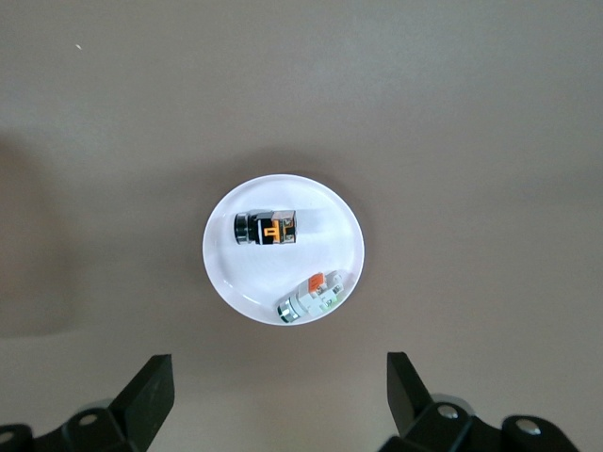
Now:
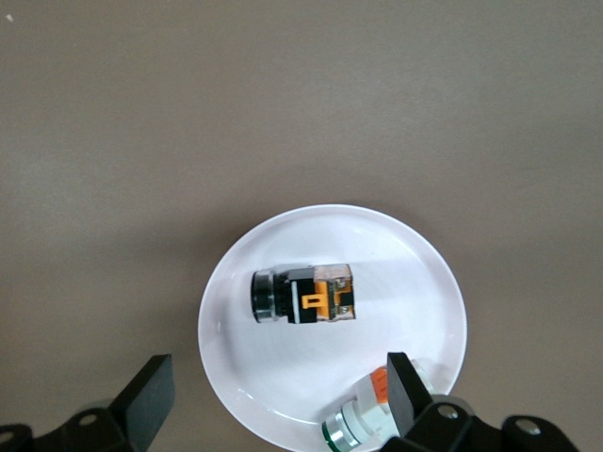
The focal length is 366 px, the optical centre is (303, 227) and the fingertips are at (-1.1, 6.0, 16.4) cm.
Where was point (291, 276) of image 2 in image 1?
[258, 217]
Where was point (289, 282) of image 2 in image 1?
[256, 220]
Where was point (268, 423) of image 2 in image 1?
[246, 306]
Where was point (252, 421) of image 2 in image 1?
[236, 304]
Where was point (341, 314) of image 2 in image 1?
[287, 240]
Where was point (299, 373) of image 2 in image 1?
[264, 276]
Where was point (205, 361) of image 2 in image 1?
[207, 267]
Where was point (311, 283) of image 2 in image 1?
[269, 221]
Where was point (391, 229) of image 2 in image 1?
[322, 190]
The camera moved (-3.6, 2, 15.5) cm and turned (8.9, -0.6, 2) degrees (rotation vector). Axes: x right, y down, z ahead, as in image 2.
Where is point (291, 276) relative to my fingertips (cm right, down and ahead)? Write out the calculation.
Same point in image 1: (258, 217)
Lens distortion: small
Without the rotation = (258, 217) rotated by (-8.9, 0.6, -2) degrees = (262, 276)
Shift in x = 262 - 291 = -29 px
Pixels from centre = 262 - 303 = -41 px
Depth = (focal length * move right - pixels from centre * move ahead) / shift = (366 * (-3.6) - (-41) * 15.5) / (-29) = (-1317.6 - (-635.5)) / (-29) = -682.1 / (-29) = 23.5 cm
Right of the camera = (x - centre x) * depth / focal length = (291 - 303) * 23.5 / 366 = -0.8 cm
Down from the camera = (y - centre y) * depth / focal length = (276 - 227) * 23.5 / 366 = 3.1 cm
From the fingertips = (right, down, depth) - fingertips = (-0.8, 3.1, 23.5) - (-1.1, 6.0, 16.4) = (0.3, -2.9, 7.1) cm
Is that point where the fingertips would close? no
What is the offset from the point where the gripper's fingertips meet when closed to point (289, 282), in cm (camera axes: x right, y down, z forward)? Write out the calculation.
Same point in image 1: (256, 220)
Lens distortion: small
Without the rotation = (256, 220) rotated by (-8.9, 0.6, -2) degrees = (260, 279)
Shift in x = 260 - 289 = -29 px
Pixels from centre = 260 - 303 = -43 px
Depth = (focal length * move right - pixels from centre * move ahead) / shift = (366 * (-3.6) - (-43) * 15.5) / (-29) = (-1317.6 - (-666.5)) / (-29) = -651.1 / (-29) = 22.5 cm
Right of the camera = (x - centre x) * depth / focal length = (289 - 303) * 22.5 / 366 = -0.9 cm
Down from the camera = (y - centre y) * depth / focal length = (282 - 227) * 22.5 / 366 = 3.4 cm
From the fingertips = (right, down, depth) - fingertips = (-0.9, 3.4, 22.5) - (-1.1, 6.0, 16.4) = (0.2, -2.6, 6.1) cm
Is that point where the fingertips would close? no
